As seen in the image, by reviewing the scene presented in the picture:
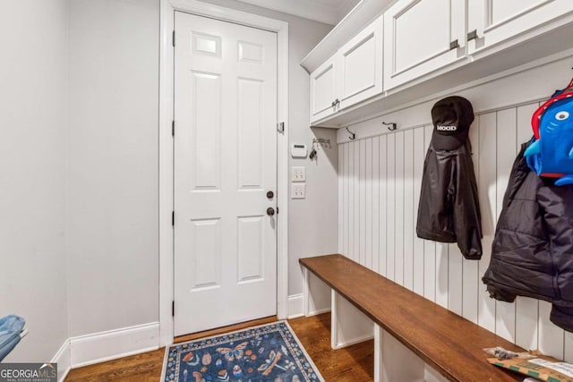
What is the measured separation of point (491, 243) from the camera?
1.14m

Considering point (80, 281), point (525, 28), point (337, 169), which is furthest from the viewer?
point (337, 169)

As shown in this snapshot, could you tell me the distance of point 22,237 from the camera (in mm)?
1207

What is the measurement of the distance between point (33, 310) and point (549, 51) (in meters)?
2.55

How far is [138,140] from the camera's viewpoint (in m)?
1.80

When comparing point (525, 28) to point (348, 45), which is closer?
point (525, 28)

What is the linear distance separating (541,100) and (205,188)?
196 centimetres

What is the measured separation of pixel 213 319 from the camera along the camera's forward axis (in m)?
2.02

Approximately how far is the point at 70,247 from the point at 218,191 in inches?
40.0

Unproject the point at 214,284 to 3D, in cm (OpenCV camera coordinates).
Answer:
(-58, 75, 202)

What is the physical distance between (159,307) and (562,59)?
2.55 meters

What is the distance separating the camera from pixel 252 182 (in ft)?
6.98

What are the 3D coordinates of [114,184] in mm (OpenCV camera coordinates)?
(-1190, -43, 1744)

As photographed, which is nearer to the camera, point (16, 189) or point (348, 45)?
point (16, 189)

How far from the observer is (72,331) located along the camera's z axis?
1680mm

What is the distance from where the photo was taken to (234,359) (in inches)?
66.4

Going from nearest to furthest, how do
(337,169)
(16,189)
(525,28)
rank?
(525,28) → (16,189) → (337,169)

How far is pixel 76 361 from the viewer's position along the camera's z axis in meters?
1.67

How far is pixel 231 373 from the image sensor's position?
156cm

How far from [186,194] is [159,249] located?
0.44 meters

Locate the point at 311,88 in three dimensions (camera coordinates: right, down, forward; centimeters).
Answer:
(22, -93, 228)

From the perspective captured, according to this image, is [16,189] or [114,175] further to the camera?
[114,175]

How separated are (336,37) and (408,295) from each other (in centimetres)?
178
